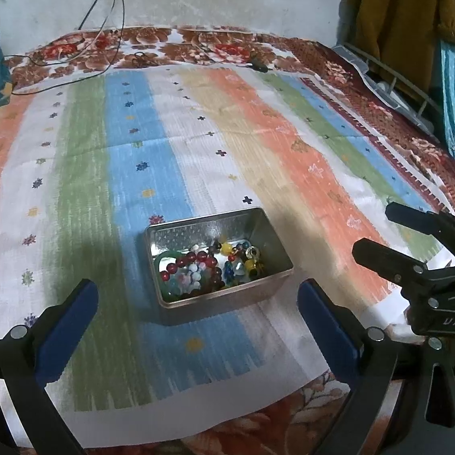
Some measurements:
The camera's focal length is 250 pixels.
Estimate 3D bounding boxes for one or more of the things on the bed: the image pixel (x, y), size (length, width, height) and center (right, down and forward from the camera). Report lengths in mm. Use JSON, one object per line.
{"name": "silver metal tray", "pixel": [252, 225], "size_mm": [149, 108, 64], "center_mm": [-12, 43, 279]}

